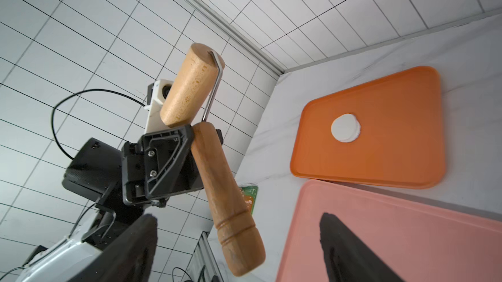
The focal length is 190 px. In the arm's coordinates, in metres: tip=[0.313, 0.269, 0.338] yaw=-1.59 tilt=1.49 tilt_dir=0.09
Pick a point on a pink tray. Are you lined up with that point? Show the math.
Pink tray: pixel (439, 246)
Spot straight below the gripper: below the picture
Gap right in the picture: about 0.025 m
Gap up in the picture: about 0.070 m
Picture right, in the arm's axes = (cos(yaw), sin(yaw)) = (cos(-1.59), sin(-1.59)) = (-0.019, -1.000)
Picture up, in the arm's axes = (-sin(yaw), cos(yaw)) = (1.000, -0.019)
Move = gap right * picture right + gap up * picture up = 0.025 * (-0.019, -1.000) + 0.070 * (1.000, -0.019) = (0.070, -0.026) m
Goal = tip + move = (0.313, 0.269) + (0.070, -0.026) = (0.383, 0.243) m
Length of the move = sqrt(0.070^2 + (-0.026)^2) = 0.075 m
Lined up (within 0.02 m)? 0.075 >= 0.02, so no
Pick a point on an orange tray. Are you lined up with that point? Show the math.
Orange tray: pixel (395, 154)
Spot straight below the gripper: below the picture
Gap right in the picture: about 0.056 m
Gap up in the picture: about 0.202 m
Picture right, in the arm's axes = (cos(yaw), sin(yaw)) = (cos(-1.59), sin(-1.59)) = (-0.019, -1.000)
Picture up, in the arm's axes = (-sin(yaw), cos(yaw)) = (1.000, -0.019)
Move = gap right * picture right + gap up * picture up = 0.056 * (-0.019, -1.000) + 0.202 * (1.000, -0.019) = (0.201, -0.060) m
Goal = tip + move = (0.313, 0.269) + (0.201, -0.060) = (0.514, 0.209) m
Length of the move = sqrt(0.201^2 + (-0.060)^2) = 0.210 m
Lined up (within 0.02 m)? 0.210 >= 0.02, so no
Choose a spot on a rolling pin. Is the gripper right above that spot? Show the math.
Rolling pin: pixel (181, 110)
Spot straight below the gripper: below the picture
Gap right in the picture: about -0.038 m
Gap up in the picture: about 0.100 m
Picture right, in the arm's axes = (cos(yaw), sin(yaw)) = (cos(-1.59), sin(-1.59)) = (-0.019, -1.000)
Picture up, in the arm's axes = (-sin(yaw), cos(yaw)) = (1.000, -0.019)
Move = gap right * picture right + gap up * picture up = -0.038 * (-0.019, -1.000) + 0.100 * (1.000, -0.019) = (0.101, 0.036) m
Goal = tip + move = (0.313, 0.269) + (0.101, 0.036) = (0.414, 0.305) m
Length of the move = sqrt(0.101^2 + 0.036^2) = 0.107 m
Lined up (within 0.02 m)? 0.107 >= 0.02, so no
